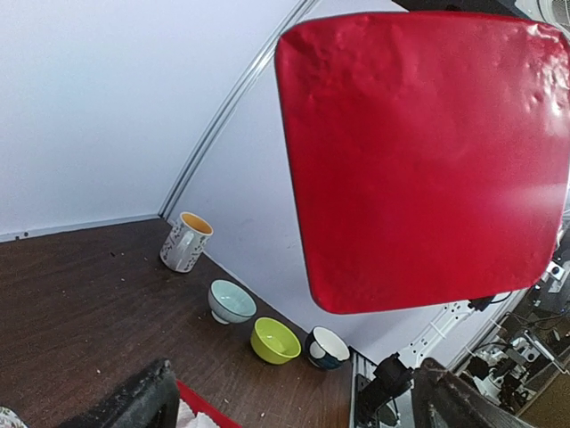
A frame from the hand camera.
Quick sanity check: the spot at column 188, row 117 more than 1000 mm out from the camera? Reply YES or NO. NO.
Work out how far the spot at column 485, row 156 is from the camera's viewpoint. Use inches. Approx. 5.7 in.
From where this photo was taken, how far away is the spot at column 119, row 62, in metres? Approx. 0.418 m.
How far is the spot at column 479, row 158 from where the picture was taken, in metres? Approx. 0.146 m.
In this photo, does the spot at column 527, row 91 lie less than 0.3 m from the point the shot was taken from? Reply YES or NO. YES.
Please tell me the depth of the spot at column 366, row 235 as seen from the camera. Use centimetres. Approx. 17.5 cm.
